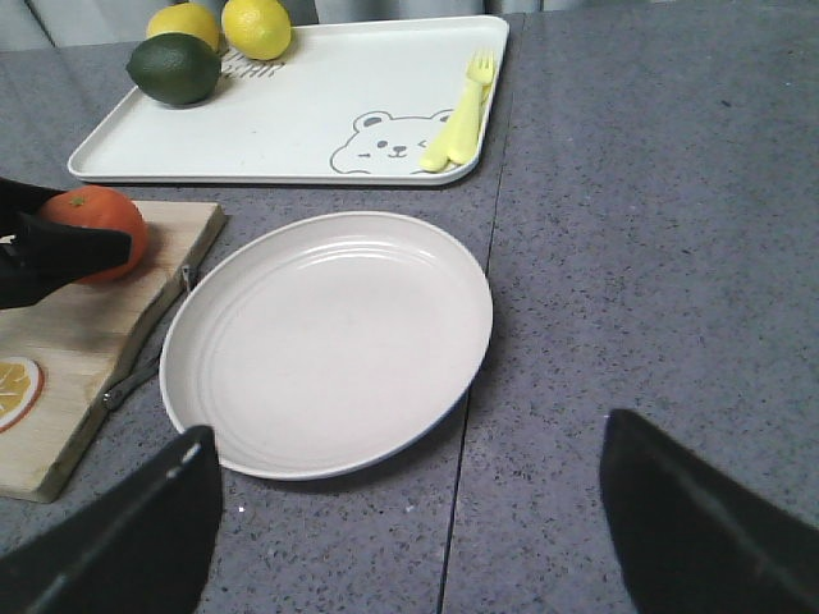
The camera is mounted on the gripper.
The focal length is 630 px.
State the lateral offset of the wooden cutting board seen at (83, 333) with respect to the gripper tips.
left: 21.6 cm
Forward gap along the approach axis between gripper tips and the wooden cutting board seen at (83, 333)?
about 28.0 cm
